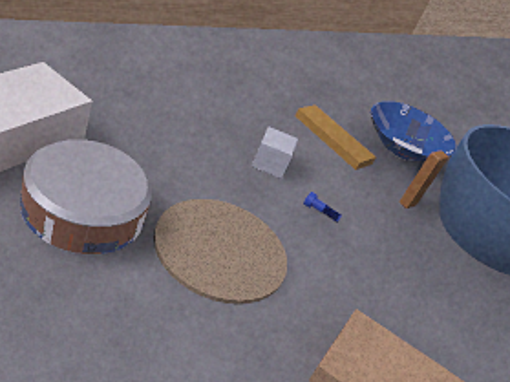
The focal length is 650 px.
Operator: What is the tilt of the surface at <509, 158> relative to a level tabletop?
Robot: 82 degrees
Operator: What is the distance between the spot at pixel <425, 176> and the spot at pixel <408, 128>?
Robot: 5 inches
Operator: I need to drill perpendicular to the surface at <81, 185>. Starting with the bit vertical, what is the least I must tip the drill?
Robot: 0 degrees
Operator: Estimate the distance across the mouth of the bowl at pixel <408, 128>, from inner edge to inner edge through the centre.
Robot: 3 inches
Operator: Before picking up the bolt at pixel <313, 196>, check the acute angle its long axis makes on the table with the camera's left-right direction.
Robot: 31 degrees
